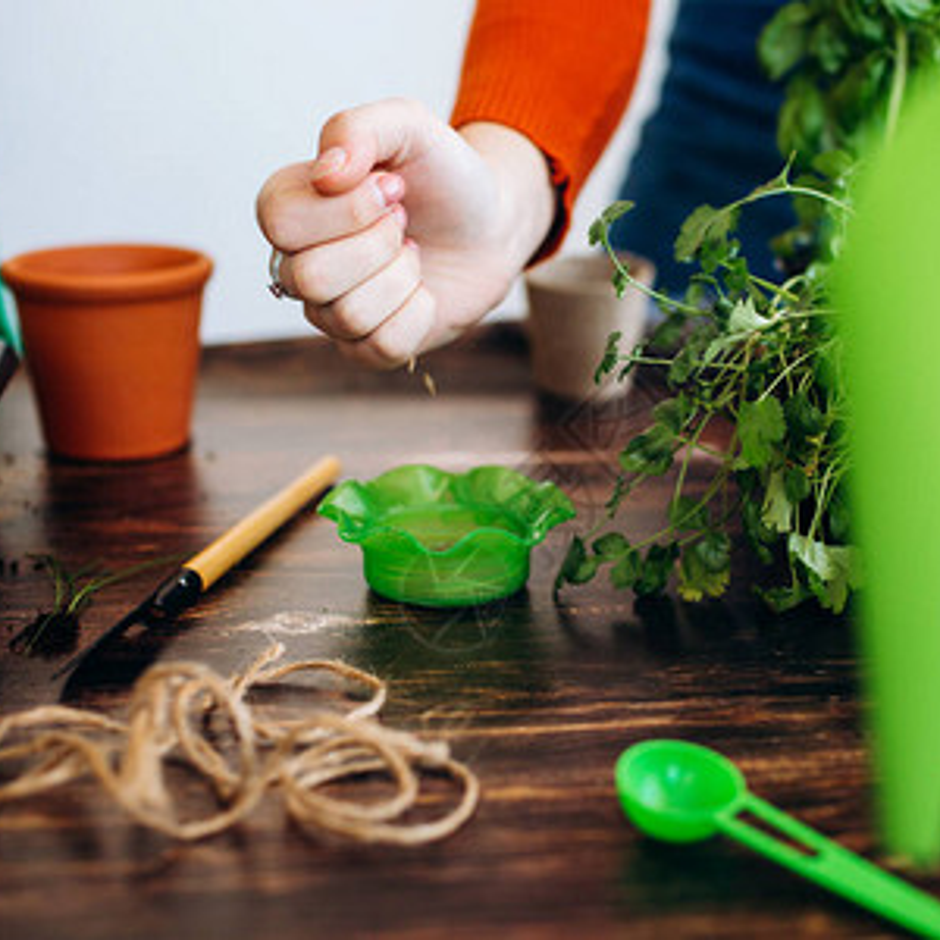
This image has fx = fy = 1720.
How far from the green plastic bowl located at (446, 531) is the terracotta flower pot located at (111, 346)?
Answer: roughly 7.6 inches
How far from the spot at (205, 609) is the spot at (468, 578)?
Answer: roughly 3.7 inches
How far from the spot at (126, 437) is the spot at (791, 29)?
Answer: roughly 13.6 inches
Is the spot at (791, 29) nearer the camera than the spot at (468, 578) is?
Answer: no
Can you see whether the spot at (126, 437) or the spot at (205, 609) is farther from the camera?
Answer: The spot at (126, 437) is deeper.
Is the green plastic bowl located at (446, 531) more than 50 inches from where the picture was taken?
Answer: no
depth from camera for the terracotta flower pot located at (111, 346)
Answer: It's roughly 28.9 inches from the lens.
